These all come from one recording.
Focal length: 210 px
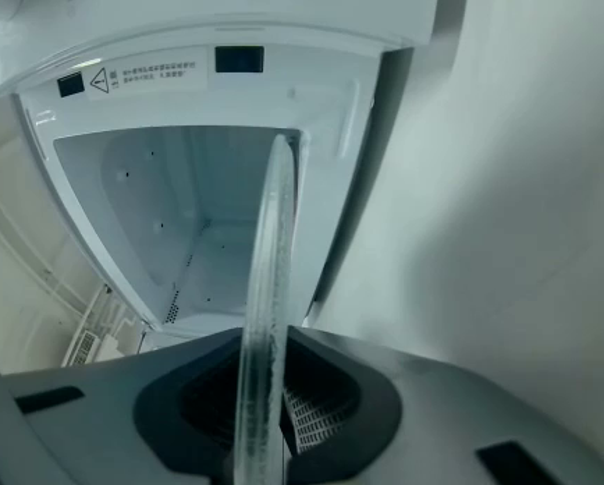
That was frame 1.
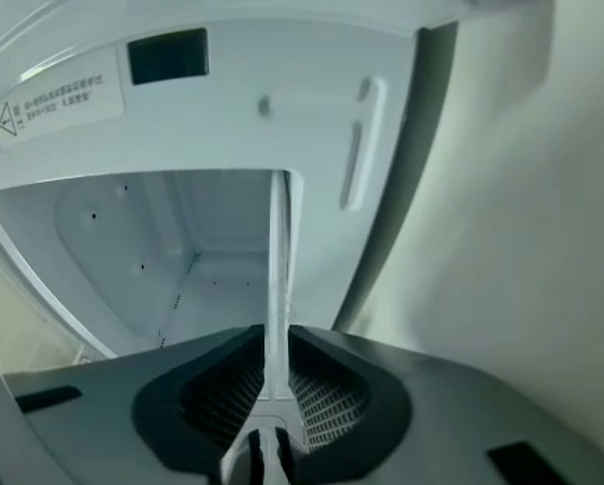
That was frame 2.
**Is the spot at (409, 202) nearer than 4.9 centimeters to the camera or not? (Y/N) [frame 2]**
N

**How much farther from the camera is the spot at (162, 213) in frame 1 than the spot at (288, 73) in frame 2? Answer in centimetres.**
24 centimeters

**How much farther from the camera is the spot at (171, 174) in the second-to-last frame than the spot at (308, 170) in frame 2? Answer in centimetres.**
24 centimeters

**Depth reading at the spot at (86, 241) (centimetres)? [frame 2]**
around 14 centimeters

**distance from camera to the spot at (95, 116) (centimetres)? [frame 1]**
around 7 centimeters

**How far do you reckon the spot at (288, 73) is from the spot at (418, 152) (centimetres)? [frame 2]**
around 6 centimeters

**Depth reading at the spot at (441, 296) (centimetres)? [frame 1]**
around 8 centimeters

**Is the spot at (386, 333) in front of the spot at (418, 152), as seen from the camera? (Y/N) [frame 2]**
N

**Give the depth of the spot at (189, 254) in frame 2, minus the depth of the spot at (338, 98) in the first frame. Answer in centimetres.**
29 centimeters

